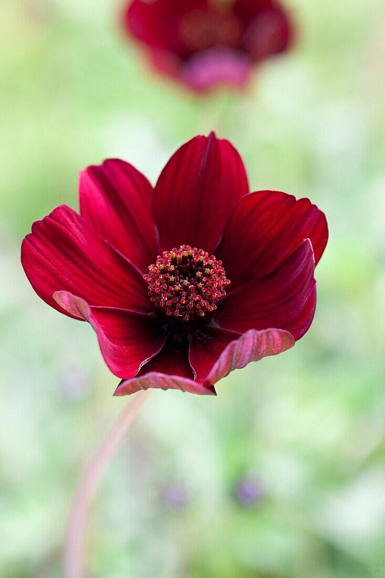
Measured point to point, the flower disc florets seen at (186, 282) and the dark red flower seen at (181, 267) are 0.5 cm apart.
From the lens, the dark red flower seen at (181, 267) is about 13.0 cm away.
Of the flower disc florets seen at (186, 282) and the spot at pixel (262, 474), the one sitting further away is the spot at pixel (262, 474).
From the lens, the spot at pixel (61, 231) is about 11.9 cm away.
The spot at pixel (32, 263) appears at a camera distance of 11.5 cm.
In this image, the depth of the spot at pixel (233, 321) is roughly 12.9 cm.
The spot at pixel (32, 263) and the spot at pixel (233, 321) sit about 3.1 cm from each other.
